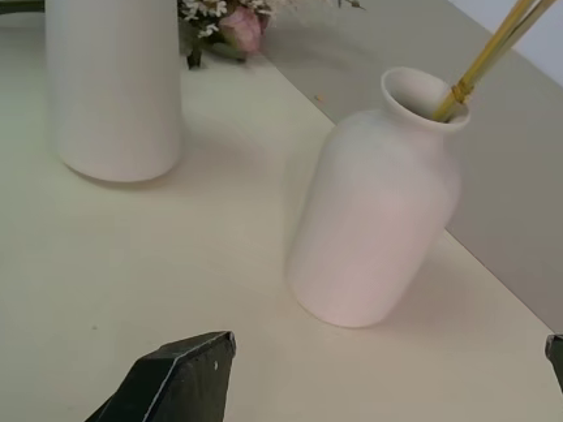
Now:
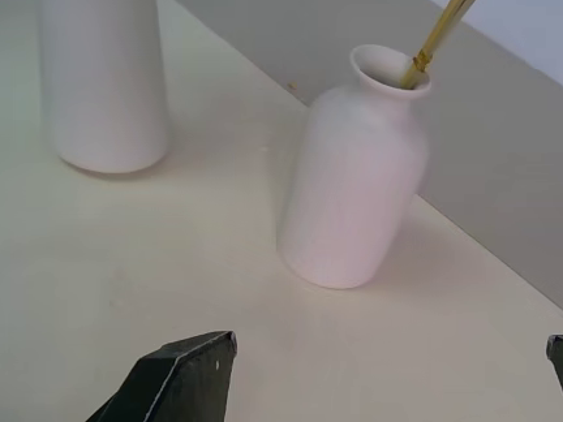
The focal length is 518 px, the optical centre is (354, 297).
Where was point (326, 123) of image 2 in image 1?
[348, 150]
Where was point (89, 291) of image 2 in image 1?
[75, 312]
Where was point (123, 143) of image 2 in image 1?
[130, 153]
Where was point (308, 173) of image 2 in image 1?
[324, 203]
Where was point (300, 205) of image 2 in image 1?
[313, 235]
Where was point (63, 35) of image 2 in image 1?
[72, 34]
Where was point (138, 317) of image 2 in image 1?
[126, 345]
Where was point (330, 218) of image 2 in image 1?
[345, 252]
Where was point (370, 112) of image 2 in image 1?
[398, 143]
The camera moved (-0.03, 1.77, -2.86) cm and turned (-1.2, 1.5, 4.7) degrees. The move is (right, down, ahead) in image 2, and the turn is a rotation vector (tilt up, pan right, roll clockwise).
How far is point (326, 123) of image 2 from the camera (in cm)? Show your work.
Match in image 1: (348, 150)
Lens distortion: small
Without the rotation = (348, 150) rotated by (1.2, -1.5, -4.7) degrees = (322, 140)
Disparity in y = 140 - 123 = 17 px
Pixels from centre = 140 - 297 = -157 px
Depth = (focal length × move down - pixels from centre × move ahead) / disparity = (518 × 1.77 - (-157) × (-2.86)) / 17 = (916.86 - 449.02) / 17 = 467.84 / 17 = 27.5 cm
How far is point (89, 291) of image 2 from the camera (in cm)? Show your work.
Match in image 1: (75, 312)
Lens distortion: small
Without the rotation = (75, 312) rotated by (1.2, -1.5, -4.7) degrees = (59, 325)
Disparity in y = 325 - 291 = 34 px
Pixels from centre = 325 - 297 = 28 px
Depth = (focal length × move down - pixels from centre × move ahead) / disparity = (518 × 1.77 - 28 × (-2.86)) / 34 = (916.86 - (-80.08)) / 34 = 996.94 / 34 = 29.3 cm
